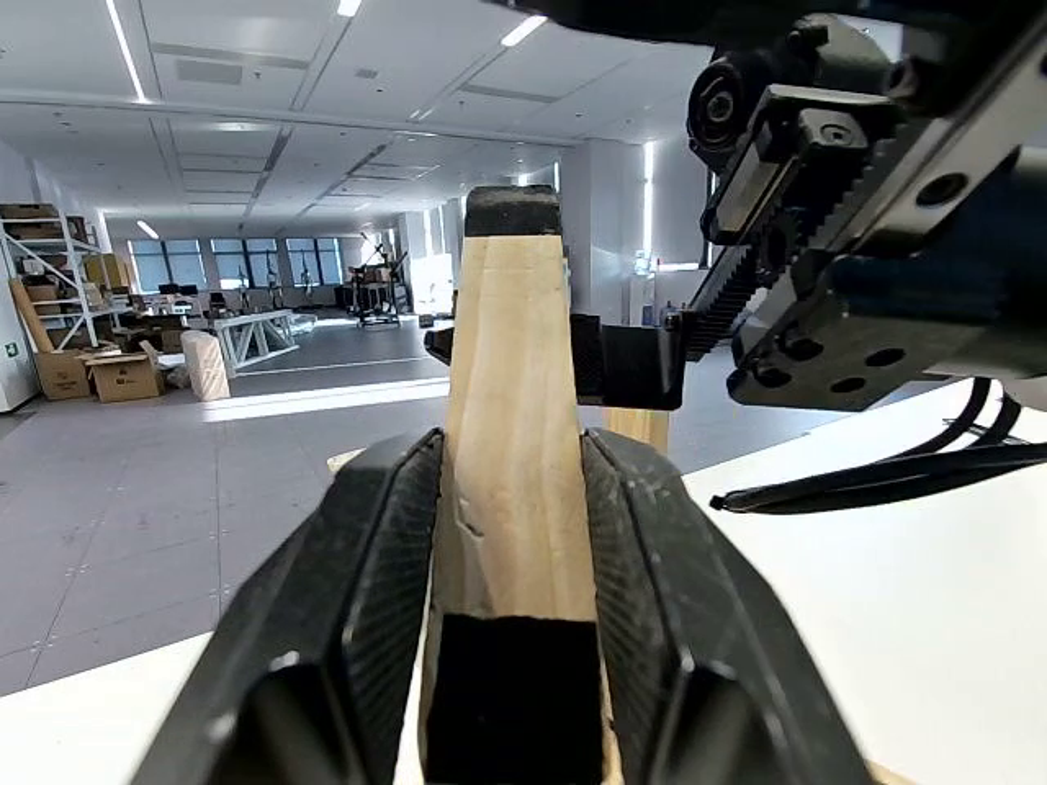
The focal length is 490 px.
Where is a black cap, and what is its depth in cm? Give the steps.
Pixel: (512, 215)
Opposite edges: (464, 212), (559, 210)
Apparent span = √((559 - 464)² + (212 - 210)²) = 95 px
Physical span ≈ 2.4 cm
Depth = focal length · physical span / apparent span = 490 · 2.4 / 95 = 12.4 cm
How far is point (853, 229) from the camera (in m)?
0.089
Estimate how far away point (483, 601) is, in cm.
8.5
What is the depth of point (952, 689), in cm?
35.7
